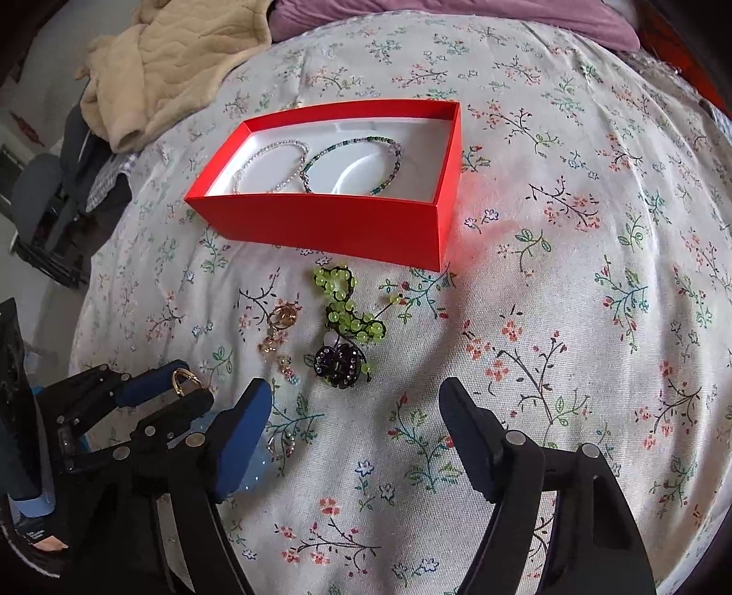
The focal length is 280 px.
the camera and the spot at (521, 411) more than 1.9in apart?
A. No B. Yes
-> B
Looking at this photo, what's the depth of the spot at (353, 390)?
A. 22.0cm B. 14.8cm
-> B
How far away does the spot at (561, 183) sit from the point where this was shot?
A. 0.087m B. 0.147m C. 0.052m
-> B
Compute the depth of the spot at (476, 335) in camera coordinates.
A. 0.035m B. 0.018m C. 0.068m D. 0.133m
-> D
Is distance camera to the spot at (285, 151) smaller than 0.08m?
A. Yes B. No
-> B
